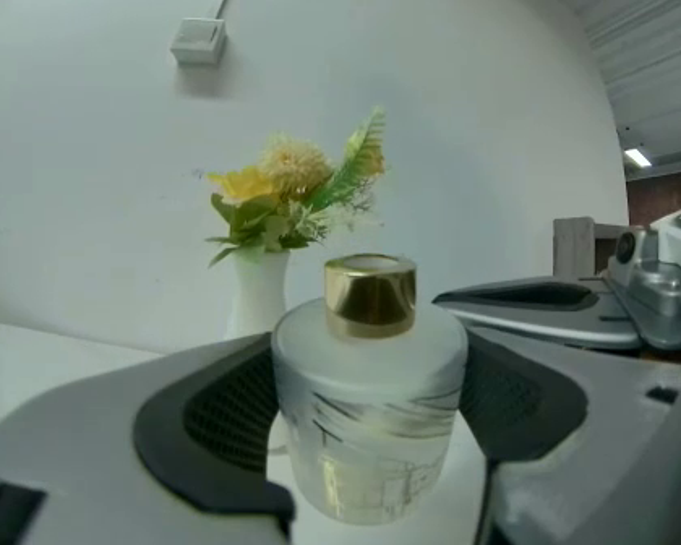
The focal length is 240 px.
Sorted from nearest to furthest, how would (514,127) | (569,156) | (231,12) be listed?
1. (231,12)
2. (514,127)
3. (569,156)

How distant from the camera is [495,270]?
0.535m

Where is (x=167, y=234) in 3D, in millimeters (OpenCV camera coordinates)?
(-301, -54, 385)

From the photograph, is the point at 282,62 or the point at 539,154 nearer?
the point at 282,62

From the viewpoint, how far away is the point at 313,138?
40.9cm

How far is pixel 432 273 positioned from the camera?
19.50 inches

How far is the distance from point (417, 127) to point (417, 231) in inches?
9.04

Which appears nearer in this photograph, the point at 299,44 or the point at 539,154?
the point at 299,44

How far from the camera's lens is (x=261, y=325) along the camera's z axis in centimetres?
22.2

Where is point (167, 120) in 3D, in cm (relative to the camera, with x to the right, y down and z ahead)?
(-32.9, -25.7, 35.2)

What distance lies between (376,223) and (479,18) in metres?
0.785

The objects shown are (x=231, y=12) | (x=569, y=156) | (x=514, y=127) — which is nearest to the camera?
(x=231, y=12)

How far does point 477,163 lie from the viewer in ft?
1.598

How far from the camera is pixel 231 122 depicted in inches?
14.79

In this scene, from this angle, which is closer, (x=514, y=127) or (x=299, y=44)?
(x=299, y=44)

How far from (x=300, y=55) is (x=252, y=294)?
1.568ft

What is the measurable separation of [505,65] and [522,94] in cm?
11.1

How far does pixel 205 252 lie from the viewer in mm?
403

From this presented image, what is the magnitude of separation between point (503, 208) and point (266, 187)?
0.585 metres

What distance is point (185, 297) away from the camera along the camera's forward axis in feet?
1.334

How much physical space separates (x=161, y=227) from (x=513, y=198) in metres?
0.787

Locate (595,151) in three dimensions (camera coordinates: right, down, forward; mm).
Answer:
(1082, -457, 624)

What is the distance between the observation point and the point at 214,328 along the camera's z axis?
0.424 m
